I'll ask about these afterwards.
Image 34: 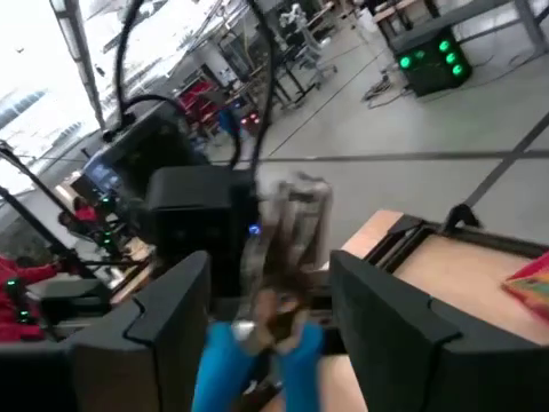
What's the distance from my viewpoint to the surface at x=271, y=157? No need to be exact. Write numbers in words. five hundred forty-three centimetres
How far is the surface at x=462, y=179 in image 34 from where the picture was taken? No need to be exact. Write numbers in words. two hundred thirty-six centimetres
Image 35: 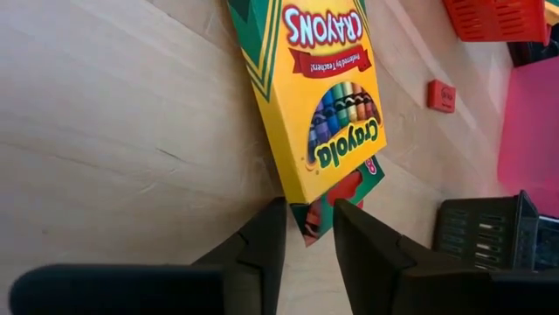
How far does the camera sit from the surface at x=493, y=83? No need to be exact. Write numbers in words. thirty-five centimetres
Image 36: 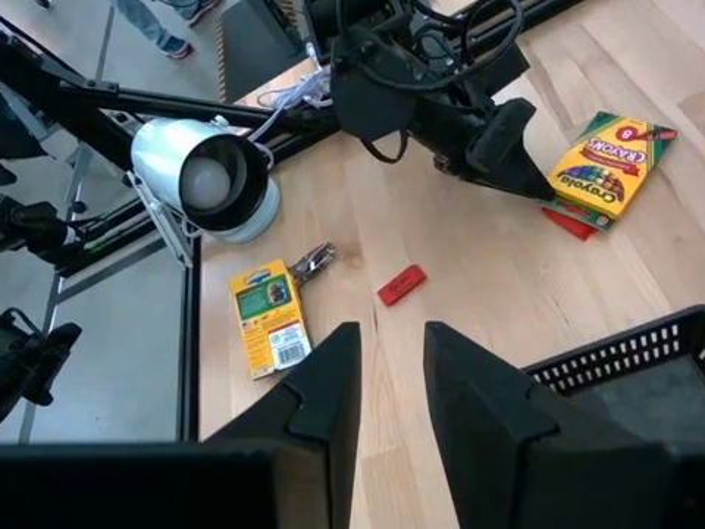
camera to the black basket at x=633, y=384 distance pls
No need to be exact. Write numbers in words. thirty-five centimetres
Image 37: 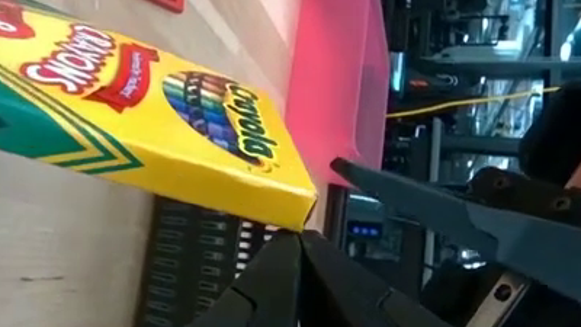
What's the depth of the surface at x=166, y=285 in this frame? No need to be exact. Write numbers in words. twenty-two centimetres
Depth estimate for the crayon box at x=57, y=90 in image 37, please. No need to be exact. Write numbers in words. ten centimetres
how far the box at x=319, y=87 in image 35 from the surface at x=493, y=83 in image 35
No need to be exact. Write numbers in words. thirty-six centimetres
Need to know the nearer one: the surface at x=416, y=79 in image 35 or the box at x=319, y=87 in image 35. the box at x=319, y=87 in image 35
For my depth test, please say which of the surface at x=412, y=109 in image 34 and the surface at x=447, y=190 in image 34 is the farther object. the surface at x=412, y=109 in image 34
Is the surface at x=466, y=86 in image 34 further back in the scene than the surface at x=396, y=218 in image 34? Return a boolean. true
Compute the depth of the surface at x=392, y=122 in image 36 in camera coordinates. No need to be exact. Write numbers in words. thirty-six centimetres
